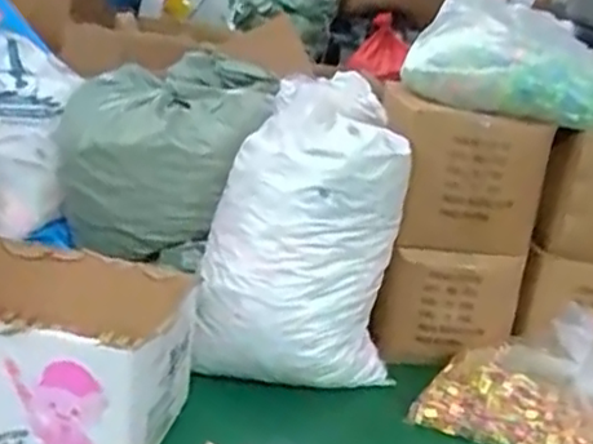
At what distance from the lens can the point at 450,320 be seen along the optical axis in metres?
2.132

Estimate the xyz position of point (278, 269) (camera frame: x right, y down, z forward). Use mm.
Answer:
(-40, 106, 1732)

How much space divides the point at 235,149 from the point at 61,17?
0.922 metres

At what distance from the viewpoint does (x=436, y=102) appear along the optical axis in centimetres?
198.8

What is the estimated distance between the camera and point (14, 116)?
2202 mm

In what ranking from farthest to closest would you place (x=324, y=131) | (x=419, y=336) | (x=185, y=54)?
(x=419, y=336)
(x=185, y=54)
(x=324, y=131)

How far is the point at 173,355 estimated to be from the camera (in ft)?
5.139

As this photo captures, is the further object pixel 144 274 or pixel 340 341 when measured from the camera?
pixel 340 341

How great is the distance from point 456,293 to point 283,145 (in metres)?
0.684

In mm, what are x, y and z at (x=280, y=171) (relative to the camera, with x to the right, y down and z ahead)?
(-36, -118, 1781)

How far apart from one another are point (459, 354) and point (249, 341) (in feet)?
2.218

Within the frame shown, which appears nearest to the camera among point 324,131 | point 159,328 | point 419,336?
point 159,328

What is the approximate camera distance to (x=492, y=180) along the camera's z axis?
193.3cm

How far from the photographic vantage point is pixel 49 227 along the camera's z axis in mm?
2104

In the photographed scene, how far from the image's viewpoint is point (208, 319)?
1823 mm

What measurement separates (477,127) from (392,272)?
1.512ft

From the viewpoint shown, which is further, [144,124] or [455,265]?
[455,265]

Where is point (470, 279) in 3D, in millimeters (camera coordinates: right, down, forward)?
(481, 159, 2101)

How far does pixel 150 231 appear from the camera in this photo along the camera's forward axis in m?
2.042

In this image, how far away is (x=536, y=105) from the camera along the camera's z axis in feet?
6.393

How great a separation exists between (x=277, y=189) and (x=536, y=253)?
2.736 feet

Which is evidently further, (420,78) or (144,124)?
(420,78)

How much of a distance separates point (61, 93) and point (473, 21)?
1.145 metres
